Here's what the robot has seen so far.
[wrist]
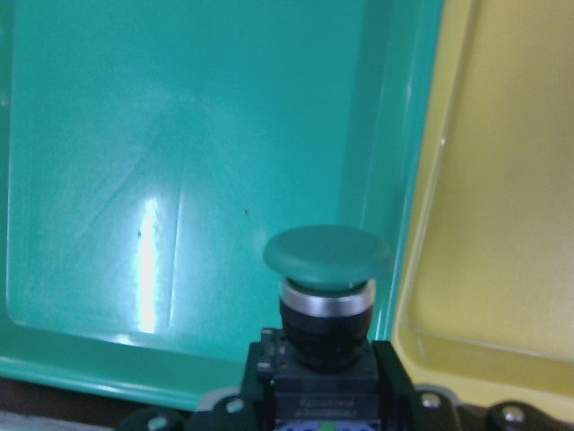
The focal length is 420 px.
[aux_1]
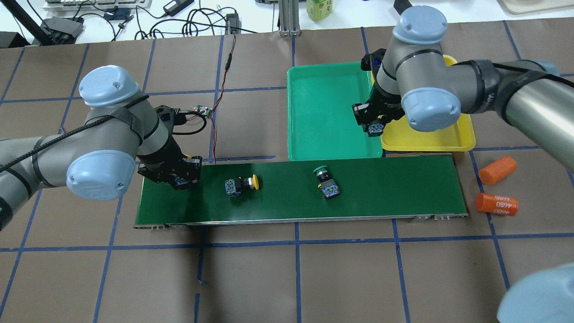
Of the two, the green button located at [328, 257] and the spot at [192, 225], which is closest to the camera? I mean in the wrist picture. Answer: the green button located at [328, 257]
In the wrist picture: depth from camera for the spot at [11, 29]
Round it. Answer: 9 inches
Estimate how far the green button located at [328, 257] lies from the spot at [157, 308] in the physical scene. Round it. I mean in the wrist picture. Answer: 6 inches
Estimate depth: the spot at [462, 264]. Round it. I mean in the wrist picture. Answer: 10 inches
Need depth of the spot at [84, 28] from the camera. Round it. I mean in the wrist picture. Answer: 9 inches
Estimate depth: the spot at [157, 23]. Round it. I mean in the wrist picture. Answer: 9 inches
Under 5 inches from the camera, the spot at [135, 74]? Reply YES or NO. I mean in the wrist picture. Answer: NO
